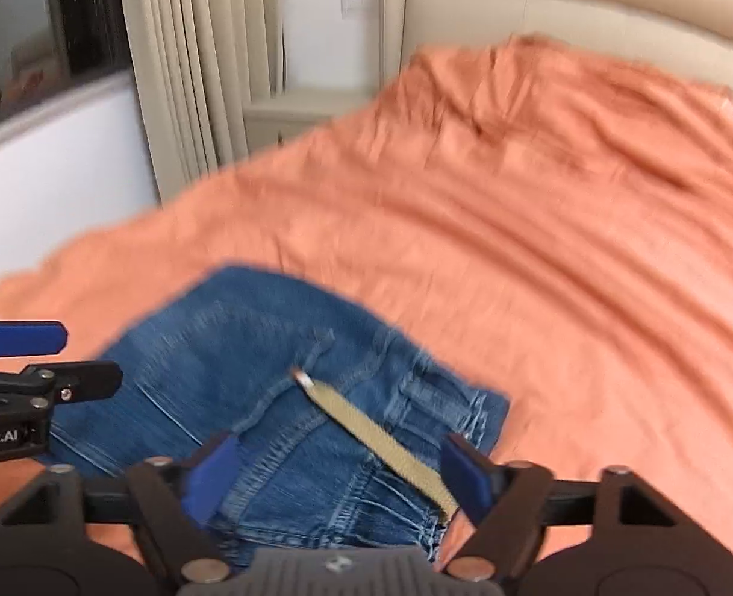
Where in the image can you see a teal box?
No teal box in this image
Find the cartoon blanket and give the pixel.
Cartoon blanket not found
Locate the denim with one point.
(305, 469)
